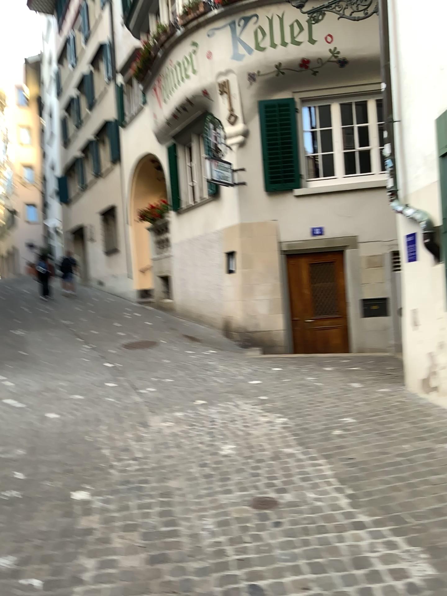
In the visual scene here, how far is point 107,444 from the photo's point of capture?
13.0 feet

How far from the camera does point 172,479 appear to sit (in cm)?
327

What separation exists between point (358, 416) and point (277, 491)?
5.23 feet

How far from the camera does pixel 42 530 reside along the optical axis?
2.67 m

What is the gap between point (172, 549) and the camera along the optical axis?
2469mm

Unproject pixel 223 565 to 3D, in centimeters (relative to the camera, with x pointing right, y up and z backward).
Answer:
(0, -128, -233)

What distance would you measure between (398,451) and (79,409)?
2.93 m

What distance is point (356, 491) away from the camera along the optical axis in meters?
2.89

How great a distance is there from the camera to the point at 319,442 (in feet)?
12.4

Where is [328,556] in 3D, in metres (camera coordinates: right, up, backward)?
(0.49, -1.22, -2.30)

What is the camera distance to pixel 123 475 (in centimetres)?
338

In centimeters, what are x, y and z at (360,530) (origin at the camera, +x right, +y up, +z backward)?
(69, -119, -247)

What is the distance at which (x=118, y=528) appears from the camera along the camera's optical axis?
106 inches

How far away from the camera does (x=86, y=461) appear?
12.0ft
